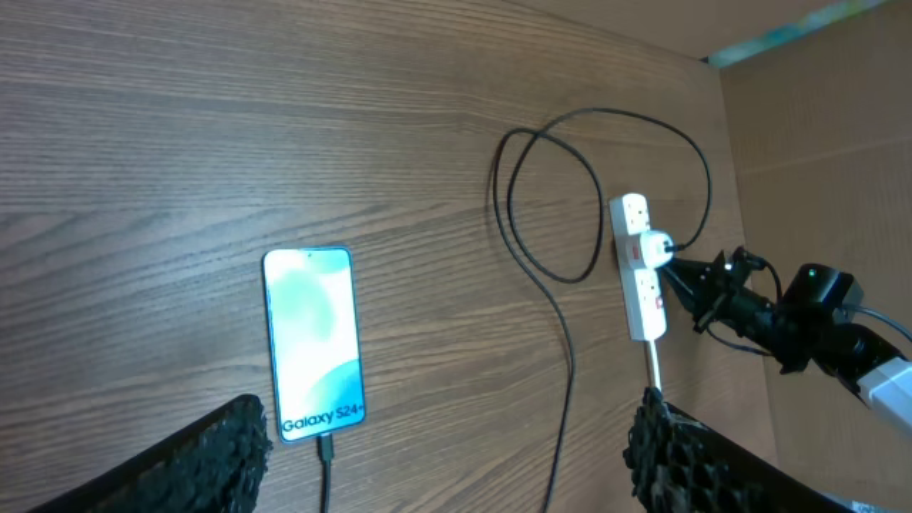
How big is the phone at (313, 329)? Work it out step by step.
Actual size ≈ 15.6 cm
Edges: (306, 248), (323, 431)
Apparent size = sqrt((323 - 306)^2 + (431 - 248)^2) = 184 px
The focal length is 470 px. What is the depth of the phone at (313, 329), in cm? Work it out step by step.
Depth = focal length * actual size / apparent size = 470 * 15.6 / 184 = 39.8 cm
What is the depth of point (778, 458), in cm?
89.1
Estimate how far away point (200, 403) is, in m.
0.350
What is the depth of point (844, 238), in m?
0.780
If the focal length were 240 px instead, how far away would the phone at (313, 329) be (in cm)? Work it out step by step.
Depth = focal length * actual size / apparent size = 240 * 15.6 / 184 = 20.3 cm
